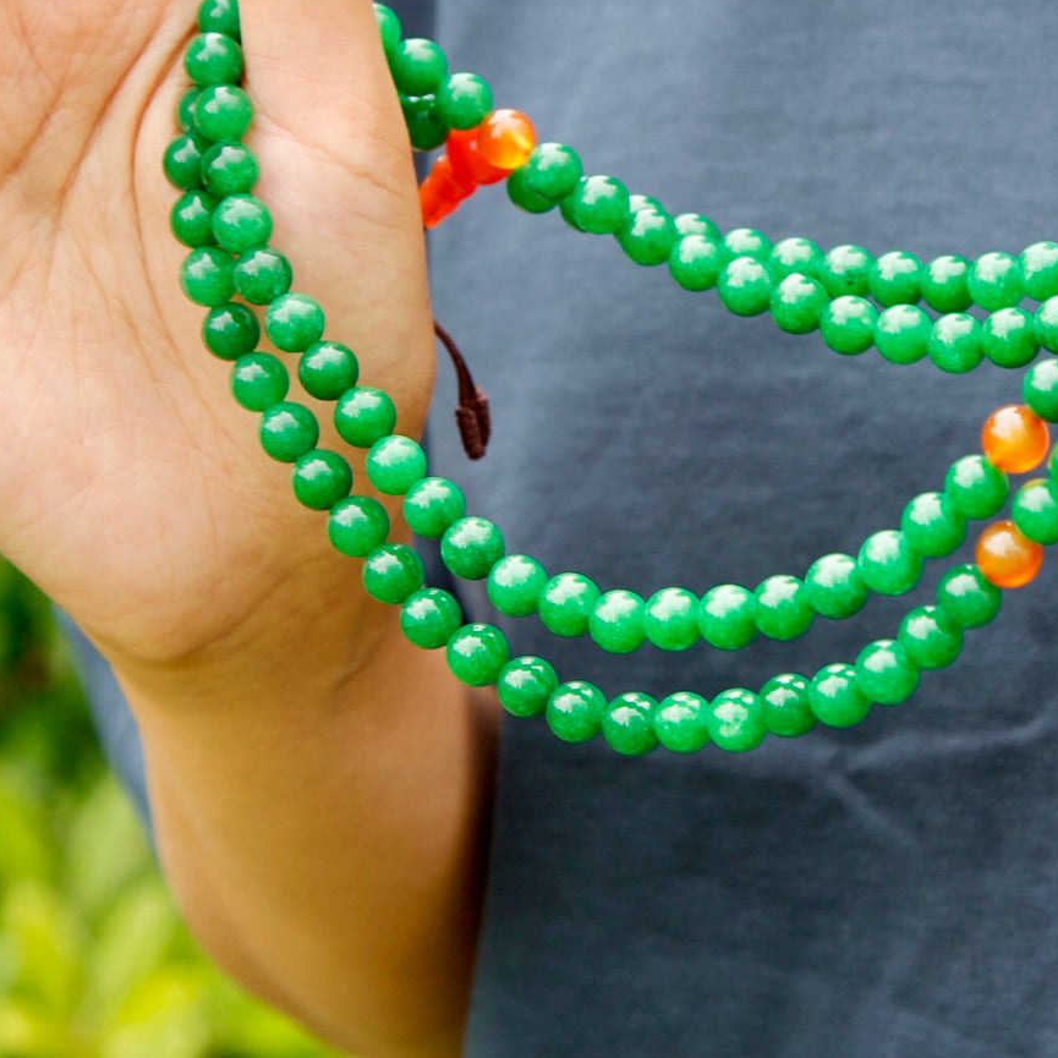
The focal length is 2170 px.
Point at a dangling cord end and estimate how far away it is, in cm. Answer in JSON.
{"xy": [467, 403], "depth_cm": 35.4}
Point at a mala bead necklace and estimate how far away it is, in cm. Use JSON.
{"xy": [746, 283], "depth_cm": 34.4}
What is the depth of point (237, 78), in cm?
32.7
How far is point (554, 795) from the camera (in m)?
0.392
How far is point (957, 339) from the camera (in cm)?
33.0
